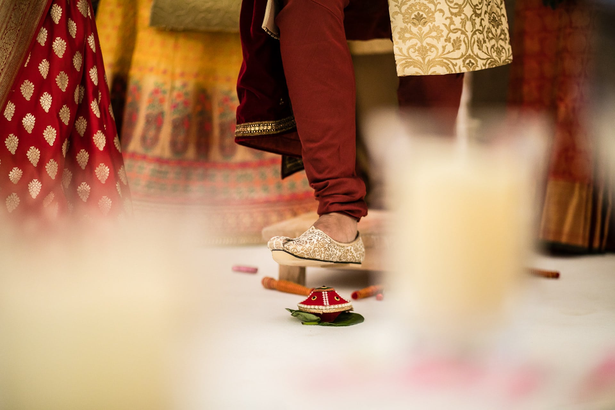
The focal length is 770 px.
Which is further off, the wooden stool or the white embroidered shoe? Tell me briefly.
=> The wooden stool lies farther out.
Exceeds 0.6 feet in width: the white embroidered shoe? True or false?
=> False.
Calculate the distance from the white embroidered shoe at <316, 250> to the wooden stool at <304, 224>. (Unit: feet) Tell me briefly.
=> Approximately 1.6 feet.
